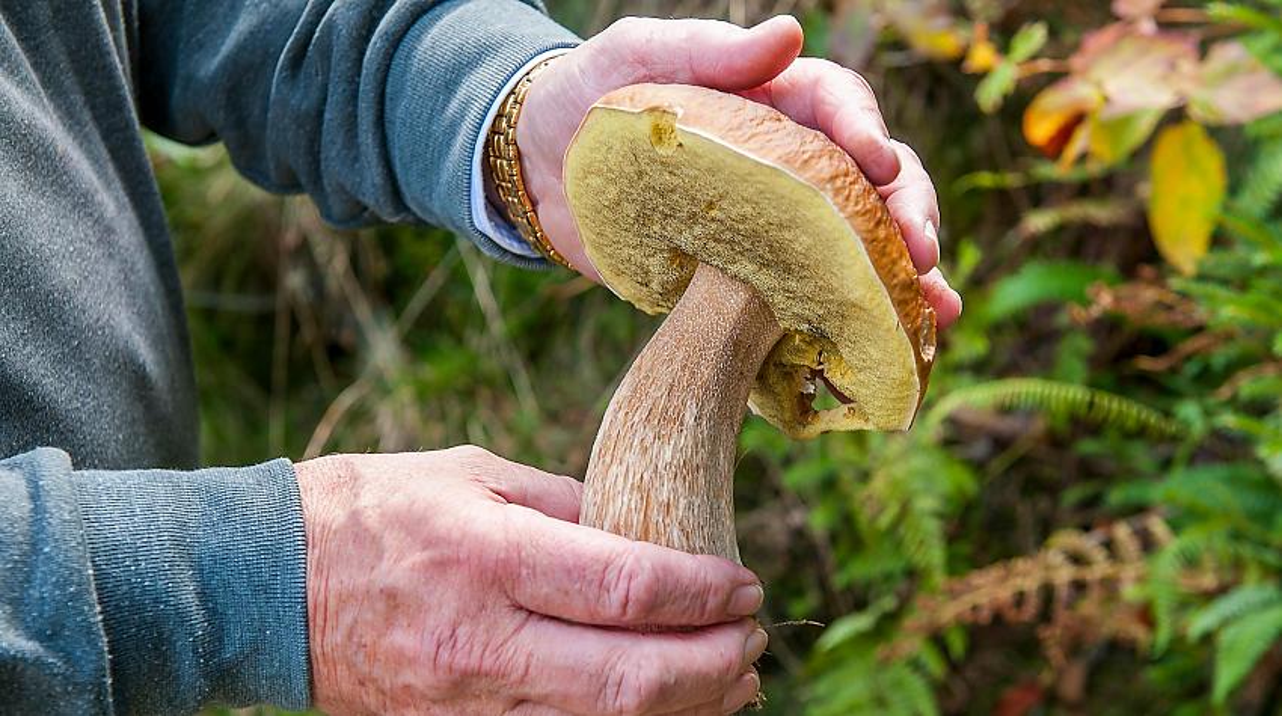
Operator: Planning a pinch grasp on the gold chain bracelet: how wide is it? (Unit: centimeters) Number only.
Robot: 1.1
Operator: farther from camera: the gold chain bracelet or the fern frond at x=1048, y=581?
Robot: fern frond
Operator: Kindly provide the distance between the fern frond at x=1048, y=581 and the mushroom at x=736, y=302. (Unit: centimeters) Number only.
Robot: 42.3
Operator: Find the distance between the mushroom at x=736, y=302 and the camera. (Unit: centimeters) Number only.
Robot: 57.1
